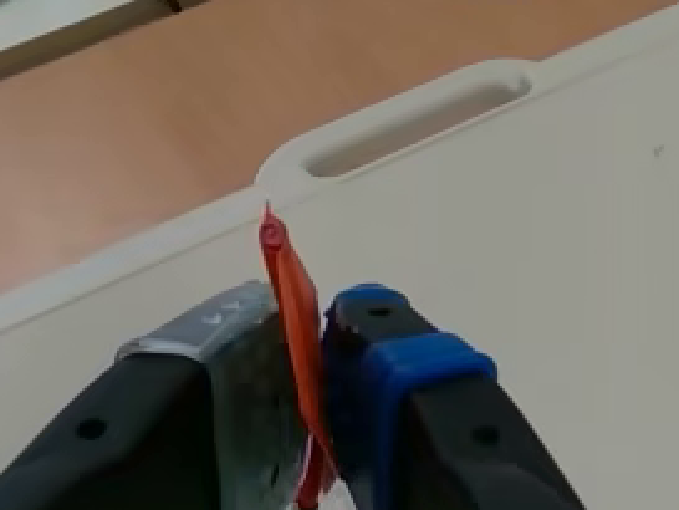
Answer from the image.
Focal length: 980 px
**Distance of pixel column 3, row 414 from the lens in cm?**
33.2 cm.

**Give the depth of the orange handle at column 292, row 327 relative to the camera. Measure in cm.**
11.9 cm.

**is pixel column 58, row 63 more distant from the lens than pixel column 605, row 297
Yes or no?**
Yes.

**Report the depth value at pixel column 414, row 399. Measure in cm.**
9.7 cm.

**What's the depth of pixel column 493, row 33 in this frame in cm?**
80.0 cm.

